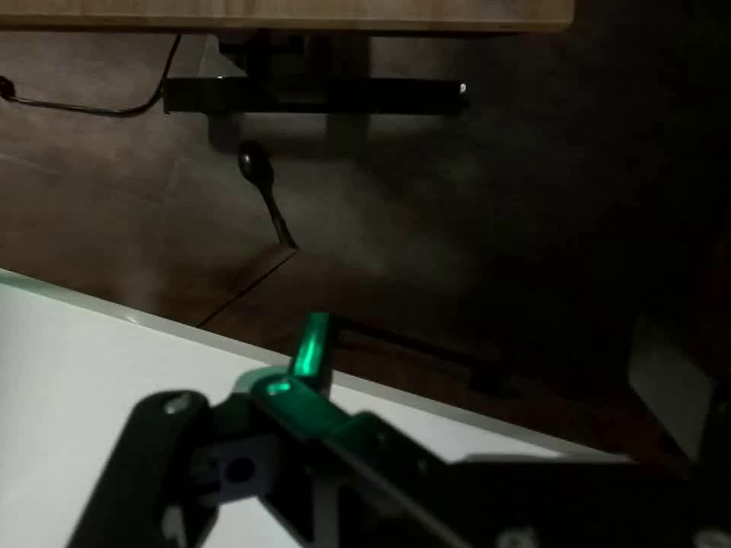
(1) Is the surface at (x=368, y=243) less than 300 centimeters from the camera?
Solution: Yep.
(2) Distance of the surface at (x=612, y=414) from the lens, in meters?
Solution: 0.700 meters.
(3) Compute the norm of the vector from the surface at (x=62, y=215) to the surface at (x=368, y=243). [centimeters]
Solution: 78.0 centimeters.
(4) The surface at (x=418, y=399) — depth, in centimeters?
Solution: 50.8 centimeters.
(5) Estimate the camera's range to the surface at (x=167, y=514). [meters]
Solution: 0.083 meters.
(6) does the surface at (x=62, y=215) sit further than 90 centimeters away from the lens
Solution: Yep.
